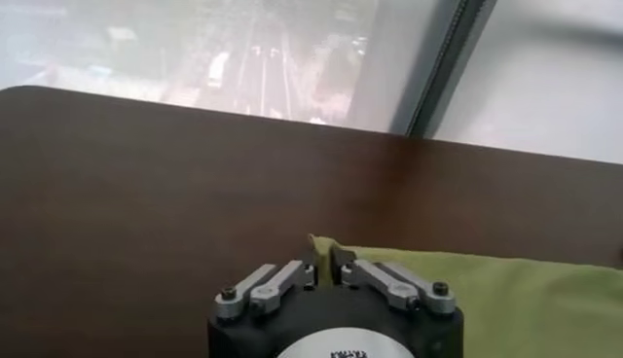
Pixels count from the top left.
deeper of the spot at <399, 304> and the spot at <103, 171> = spot at <103, 171>
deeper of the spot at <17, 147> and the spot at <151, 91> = spot at <151, 91>
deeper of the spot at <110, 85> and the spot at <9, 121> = spot at <110, 85>
